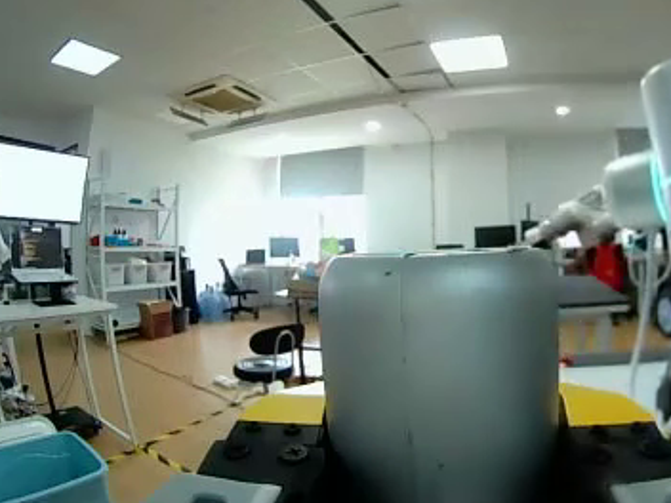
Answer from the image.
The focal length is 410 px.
hey which is further back, the surface at (500, 67) or the surface at (616, 23) -> surface at (500, 67)
Tell me how far into the scene the surface at (271, 44) sits, measured from the camera. Report lengths in cm. Leave out the unit. -> 304
Pick the farther one: the surface at (549, 353) or the surface at (589, 162). -> surface at (589, 162)
The surface at (378, 242) is how far from the camera, in cm? Leave out the unit. -> 513
What is the Euclidean distance between the surface at (378, 242) and the surface at (589, 162), in cm? Leave out the unit. -> 285
How far from the camera would you say the surface at (584, 58) is, in cm? Leave out the unit. -> 276
